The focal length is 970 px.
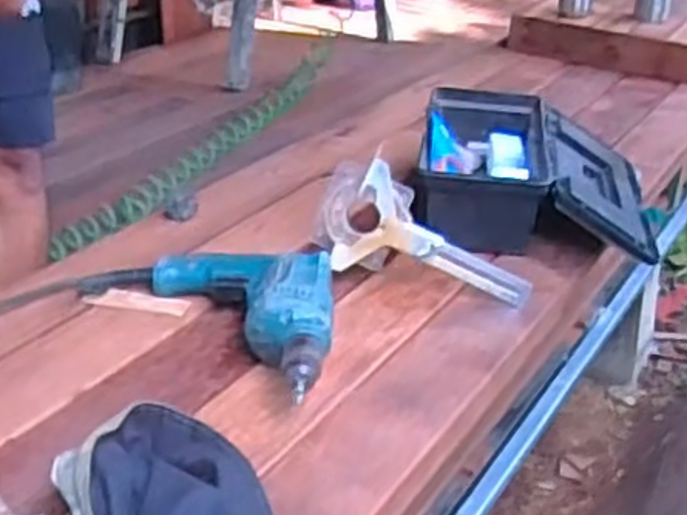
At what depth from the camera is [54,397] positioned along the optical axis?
784mm

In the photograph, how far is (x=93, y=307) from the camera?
35.61 inches

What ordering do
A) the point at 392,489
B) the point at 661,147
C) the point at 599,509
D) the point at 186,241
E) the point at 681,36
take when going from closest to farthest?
the point at 392,489
the point at 186,241
the point at 661,147
the point at 681,36
the point at 599,509

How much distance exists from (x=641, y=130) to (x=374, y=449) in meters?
0.820

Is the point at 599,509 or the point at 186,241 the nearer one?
the point at 186,241

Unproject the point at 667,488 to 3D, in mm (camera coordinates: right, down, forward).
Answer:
(726, 515, 2087)

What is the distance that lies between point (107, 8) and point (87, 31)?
0.087m

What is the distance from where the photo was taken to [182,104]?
2.472 metres

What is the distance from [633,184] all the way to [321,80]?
1.526 metres

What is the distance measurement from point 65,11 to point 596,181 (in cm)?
166.7

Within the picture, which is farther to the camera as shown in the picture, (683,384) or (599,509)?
(683,384)

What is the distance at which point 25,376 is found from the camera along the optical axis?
0.803m

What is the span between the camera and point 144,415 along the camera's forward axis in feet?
2.276

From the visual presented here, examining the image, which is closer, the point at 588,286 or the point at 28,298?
the point at 28,298

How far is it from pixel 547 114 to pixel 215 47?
1.772 metres

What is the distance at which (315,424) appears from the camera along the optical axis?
75.3 cm

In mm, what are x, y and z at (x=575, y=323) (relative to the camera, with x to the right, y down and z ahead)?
(398, 112, 1639)

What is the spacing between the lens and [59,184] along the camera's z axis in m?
2.111

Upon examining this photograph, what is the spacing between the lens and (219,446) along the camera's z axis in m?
0.672

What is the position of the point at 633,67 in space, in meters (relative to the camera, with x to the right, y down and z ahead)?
(0.477, -0.312, 1.594)

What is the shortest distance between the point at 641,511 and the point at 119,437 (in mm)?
1678

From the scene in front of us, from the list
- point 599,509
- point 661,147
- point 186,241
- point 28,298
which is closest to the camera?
point 28,298

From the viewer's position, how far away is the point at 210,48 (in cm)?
279.9
